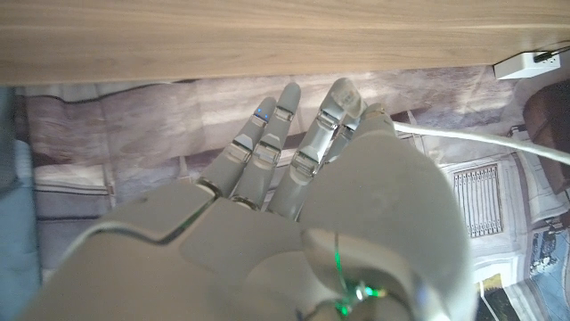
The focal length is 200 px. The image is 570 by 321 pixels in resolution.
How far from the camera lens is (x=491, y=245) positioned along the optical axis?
0.576m

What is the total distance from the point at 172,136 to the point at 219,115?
0.120m

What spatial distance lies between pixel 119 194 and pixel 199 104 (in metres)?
0.273

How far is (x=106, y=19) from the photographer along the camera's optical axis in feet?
0.920

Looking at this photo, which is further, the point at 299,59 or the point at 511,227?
the point at 511,227

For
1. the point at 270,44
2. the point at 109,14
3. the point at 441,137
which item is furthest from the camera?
the point at 441,137

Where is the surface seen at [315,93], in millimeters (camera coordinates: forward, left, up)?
(527, -73, 182)

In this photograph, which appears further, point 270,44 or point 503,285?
point 503,285

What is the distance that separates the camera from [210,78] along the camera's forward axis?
48.5cm

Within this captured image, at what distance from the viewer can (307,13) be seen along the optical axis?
319 mm

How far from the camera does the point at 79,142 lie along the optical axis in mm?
460

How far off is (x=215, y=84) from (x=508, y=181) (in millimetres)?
848

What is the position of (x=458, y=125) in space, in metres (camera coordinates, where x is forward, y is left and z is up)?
(0.566, -0.486, 0.111)

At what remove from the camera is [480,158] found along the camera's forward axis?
1.830 ft

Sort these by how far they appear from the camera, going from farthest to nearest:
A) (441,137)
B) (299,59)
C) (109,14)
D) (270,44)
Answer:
1. (441,137)
2. (299,59)
3. (270,44)
4. (109,14)

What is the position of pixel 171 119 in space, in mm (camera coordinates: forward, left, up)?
(473, 279, 105)

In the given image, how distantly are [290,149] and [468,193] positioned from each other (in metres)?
0.515

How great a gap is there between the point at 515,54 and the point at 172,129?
38.24 inches

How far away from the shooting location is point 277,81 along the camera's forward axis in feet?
1.685

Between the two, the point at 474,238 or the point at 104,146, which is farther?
the point at 474,238

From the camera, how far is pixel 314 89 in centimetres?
52.7

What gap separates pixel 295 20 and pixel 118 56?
32.4 cm

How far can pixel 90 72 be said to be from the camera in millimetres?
397
